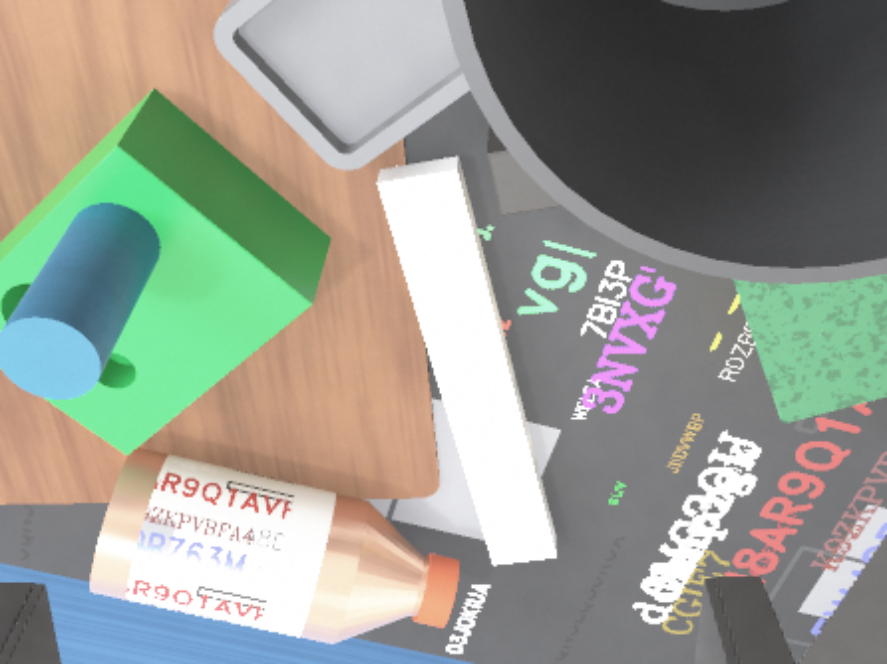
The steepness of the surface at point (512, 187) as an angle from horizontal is 0 degrees.
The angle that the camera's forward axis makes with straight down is 37 degrees.
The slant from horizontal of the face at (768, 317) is 0 degrees.
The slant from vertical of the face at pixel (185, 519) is 31 degrees.
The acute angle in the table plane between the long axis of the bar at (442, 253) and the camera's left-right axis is 77 degrees.
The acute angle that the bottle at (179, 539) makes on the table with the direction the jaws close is 16 degrees.
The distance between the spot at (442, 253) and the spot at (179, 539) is 16 centimetres.
